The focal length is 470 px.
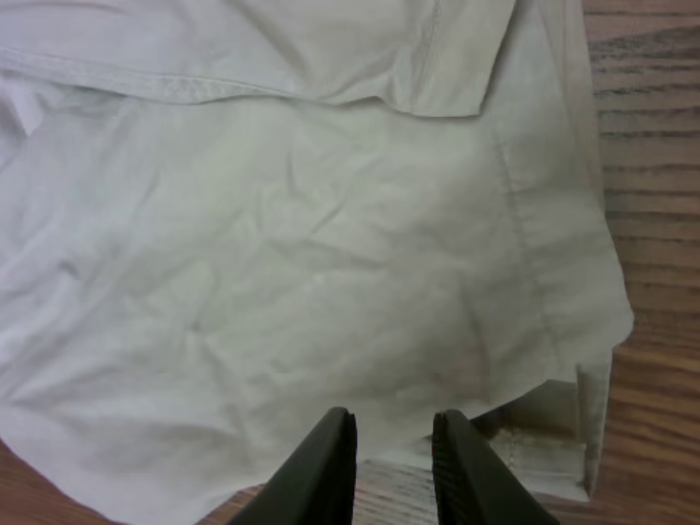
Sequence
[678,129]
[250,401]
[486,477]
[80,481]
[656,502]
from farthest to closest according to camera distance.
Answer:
[80,481]
[250,401]
[656,502]
[678,129]
[486,477]

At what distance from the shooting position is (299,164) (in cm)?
20.3

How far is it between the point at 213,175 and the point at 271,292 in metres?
0.058

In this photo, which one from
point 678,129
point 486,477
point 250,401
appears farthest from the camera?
point 250,401

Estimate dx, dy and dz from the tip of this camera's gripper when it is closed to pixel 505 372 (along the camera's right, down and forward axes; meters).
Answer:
(0.055, 0.011, 0.094)

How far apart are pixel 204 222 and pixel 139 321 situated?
6.5 centimetres

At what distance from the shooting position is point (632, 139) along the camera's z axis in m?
0.166

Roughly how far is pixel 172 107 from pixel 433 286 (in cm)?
14.1

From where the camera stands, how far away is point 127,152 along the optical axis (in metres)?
0.230

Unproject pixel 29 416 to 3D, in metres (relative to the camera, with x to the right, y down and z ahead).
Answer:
(-0.176, 0.085, 0.277)

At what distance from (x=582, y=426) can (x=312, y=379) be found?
0.116 m

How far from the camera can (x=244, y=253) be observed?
219mm

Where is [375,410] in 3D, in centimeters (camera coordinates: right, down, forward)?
(1.2, 6.5, 20.9)

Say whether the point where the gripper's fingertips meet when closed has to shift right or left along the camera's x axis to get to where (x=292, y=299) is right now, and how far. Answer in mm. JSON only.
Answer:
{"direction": "left", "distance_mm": 34}

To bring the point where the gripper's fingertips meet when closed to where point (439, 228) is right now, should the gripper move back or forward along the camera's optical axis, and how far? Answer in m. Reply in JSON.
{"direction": "forward", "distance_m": 0.093}

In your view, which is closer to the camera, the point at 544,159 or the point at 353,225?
the point at 544,159

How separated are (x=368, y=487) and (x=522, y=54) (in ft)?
0.650

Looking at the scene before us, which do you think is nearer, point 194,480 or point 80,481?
point 194,480

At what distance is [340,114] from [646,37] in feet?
0.386

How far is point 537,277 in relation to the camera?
0.584 feet

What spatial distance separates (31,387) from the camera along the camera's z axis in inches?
10.72

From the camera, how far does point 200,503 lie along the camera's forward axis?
0.822 ft

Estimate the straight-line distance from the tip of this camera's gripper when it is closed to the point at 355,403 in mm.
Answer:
120

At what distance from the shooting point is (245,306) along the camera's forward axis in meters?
0.223

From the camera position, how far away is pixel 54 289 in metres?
0.258

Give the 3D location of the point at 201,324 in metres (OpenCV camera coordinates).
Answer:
(-0.070, 0.029, 0.232)
